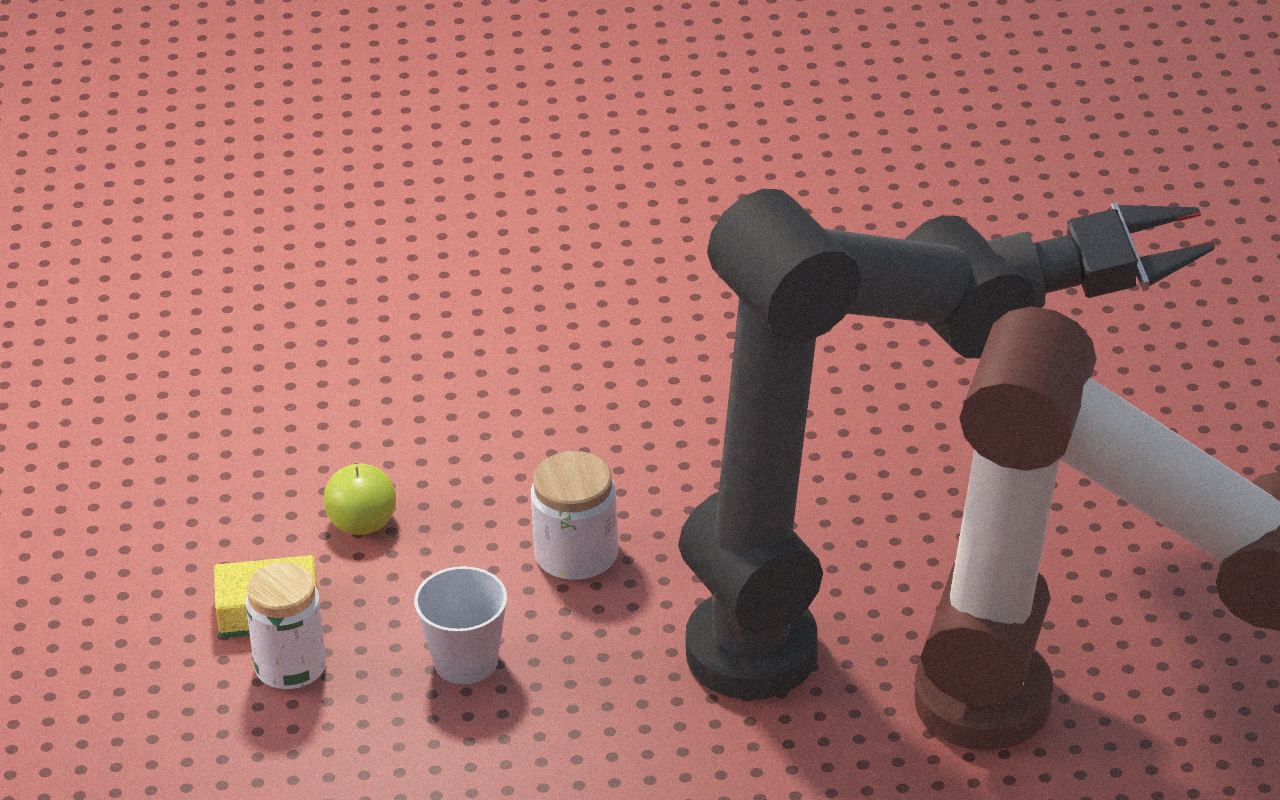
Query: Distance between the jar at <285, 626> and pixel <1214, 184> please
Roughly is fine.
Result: About 1.2 m.
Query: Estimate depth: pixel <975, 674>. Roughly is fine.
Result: About 3.6 m.
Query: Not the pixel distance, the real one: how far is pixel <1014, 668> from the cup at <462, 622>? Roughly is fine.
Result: About 0.5 m.
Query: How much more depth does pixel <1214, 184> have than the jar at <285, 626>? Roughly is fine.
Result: About 0.6 m.
